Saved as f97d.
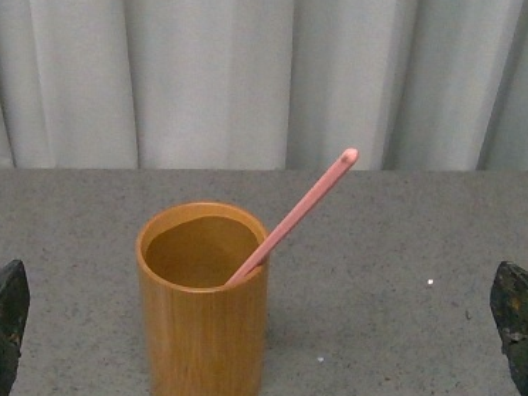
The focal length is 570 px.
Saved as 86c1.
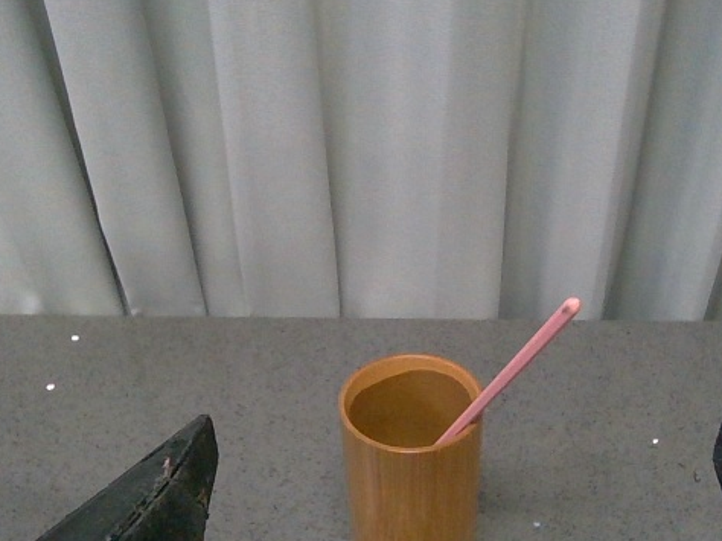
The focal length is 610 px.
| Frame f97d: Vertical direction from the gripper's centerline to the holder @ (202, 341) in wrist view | down |
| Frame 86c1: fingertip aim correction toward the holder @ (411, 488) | left 0.00 m / down 0.18 m |
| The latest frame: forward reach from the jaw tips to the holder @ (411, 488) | 0.15 m |
